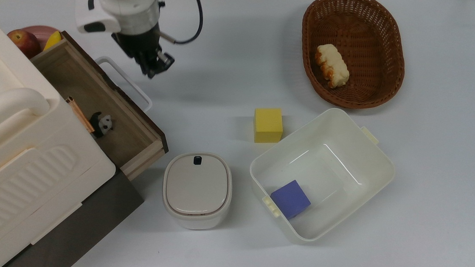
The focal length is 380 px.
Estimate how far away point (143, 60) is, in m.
0.70
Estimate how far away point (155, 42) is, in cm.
65.2
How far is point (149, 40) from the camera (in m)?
0.63
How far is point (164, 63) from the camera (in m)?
0.69
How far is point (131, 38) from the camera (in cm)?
61.6
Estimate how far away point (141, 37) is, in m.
0.62
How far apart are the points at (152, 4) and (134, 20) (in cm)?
3.6
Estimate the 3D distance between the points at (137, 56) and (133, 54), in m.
0.01
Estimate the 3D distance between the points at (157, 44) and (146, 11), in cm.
10.3
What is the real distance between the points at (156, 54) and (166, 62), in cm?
2.3
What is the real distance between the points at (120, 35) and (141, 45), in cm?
3.7
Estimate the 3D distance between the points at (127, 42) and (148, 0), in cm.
10.2
